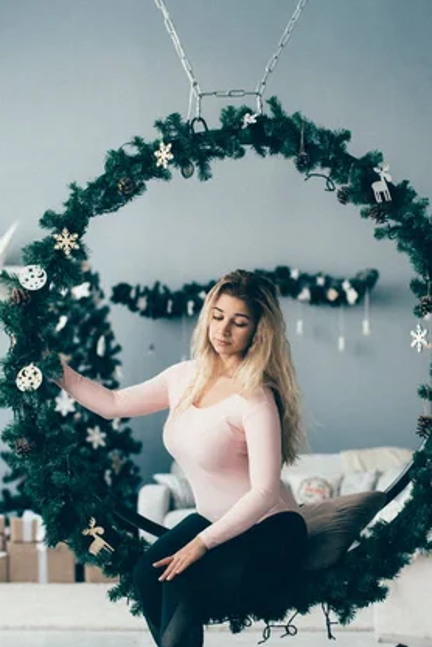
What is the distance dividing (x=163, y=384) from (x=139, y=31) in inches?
191

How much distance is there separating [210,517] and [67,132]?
16.2 ft

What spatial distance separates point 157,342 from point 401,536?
14.2 feet

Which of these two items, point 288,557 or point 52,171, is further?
point 52,171

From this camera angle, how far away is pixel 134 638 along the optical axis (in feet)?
14.3

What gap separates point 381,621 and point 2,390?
5.89 ft

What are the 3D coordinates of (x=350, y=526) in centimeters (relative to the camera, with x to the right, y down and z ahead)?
(33, 51, 277)

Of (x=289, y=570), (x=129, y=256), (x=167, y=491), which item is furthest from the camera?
(x=129, y=256)

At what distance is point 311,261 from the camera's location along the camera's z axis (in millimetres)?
7100

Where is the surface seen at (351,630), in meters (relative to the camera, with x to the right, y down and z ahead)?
(0.54, 1.23, 4.43)

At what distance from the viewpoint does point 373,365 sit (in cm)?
705

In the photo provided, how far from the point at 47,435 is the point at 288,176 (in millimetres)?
4583

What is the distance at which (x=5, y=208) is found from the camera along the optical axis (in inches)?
284

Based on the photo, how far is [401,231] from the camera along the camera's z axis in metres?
2.91

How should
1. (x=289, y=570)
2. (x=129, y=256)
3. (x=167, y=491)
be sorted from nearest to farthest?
(x=289, y=570), (x=167, y=491), (x=129, y=256)

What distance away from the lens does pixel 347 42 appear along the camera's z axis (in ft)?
23.8

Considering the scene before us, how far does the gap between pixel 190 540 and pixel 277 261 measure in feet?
14.8

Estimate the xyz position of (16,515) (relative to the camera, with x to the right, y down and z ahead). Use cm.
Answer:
(-114, 110, 638)

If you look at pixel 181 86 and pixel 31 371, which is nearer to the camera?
pixel 31 371

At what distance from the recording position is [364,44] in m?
7.25

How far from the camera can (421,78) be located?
285 inches

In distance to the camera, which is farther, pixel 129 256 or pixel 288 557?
pixel 129 256

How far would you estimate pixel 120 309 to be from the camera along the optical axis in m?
7.08
